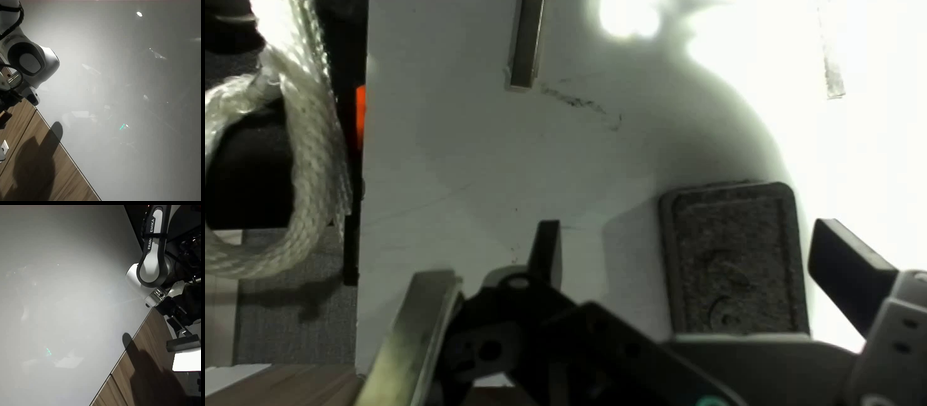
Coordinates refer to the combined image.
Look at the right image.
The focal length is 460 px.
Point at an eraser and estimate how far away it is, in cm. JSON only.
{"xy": [735, 245], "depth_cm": 17.6}
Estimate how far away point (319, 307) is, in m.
1.15
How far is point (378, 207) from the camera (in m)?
0.21
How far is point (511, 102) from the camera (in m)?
0.21
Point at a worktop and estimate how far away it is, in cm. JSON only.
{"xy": [487, 169], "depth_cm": 20.7}
